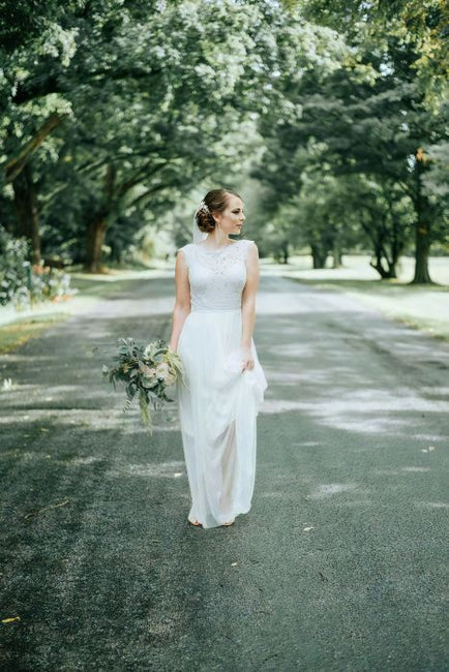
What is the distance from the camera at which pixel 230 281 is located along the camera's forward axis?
4.59 meters

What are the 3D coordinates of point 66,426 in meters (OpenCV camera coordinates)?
(-1.60, 0.92, 7.22)

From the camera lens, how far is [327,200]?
3975cm

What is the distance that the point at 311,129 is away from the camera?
31.8 m

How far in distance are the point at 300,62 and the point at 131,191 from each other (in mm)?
30474

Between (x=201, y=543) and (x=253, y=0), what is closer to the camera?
(x=201, y=543)

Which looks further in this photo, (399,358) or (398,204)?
(398,204)

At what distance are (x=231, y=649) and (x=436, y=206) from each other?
30.7 m

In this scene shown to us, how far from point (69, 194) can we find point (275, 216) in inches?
1119

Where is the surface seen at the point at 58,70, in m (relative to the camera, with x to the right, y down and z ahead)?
(-3.13, -5.00, 13.45)

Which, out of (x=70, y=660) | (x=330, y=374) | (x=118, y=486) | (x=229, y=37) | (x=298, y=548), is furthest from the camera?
(x=229, y=37)

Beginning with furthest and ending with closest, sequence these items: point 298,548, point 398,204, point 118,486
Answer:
point 398,204
point 118,486
point 298,548

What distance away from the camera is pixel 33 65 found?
1272 cm

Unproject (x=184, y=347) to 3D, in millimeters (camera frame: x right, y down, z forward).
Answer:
(-264, 79, 4727)

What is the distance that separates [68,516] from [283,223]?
196 ft

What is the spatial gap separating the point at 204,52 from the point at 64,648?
11722 millimetres

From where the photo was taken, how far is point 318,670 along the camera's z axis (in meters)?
2.95

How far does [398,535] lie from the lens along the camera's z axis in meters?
4.38

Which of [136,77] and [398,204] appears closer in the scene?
[136,77]

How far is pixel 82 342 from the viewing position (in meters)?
13.3

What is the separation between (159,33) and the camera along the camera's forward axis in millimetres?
12836

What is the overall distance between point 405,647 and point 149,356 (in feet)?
7.46

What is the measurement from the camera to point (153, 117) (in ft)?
78.9
